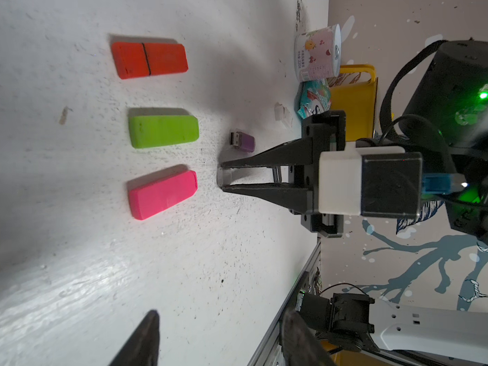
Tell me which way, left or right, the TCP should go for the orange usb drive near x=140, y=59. left
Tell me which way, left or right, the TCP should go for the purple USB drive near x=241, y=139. right
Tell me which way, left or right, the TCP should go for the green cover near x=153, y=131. left
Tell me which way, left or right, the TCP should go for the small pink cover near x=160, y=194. left
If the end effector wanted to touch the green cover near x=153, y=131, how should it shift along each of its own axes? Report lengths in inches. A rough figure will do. left by 2 in, then up by 2 in, then forward by 3 in
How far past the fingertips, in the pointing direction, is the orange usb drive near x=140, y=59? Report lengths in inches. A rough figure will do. about 3 in
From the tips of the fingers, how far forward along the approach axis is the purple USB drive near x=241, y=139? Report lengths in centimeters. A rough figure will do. about 17 cm
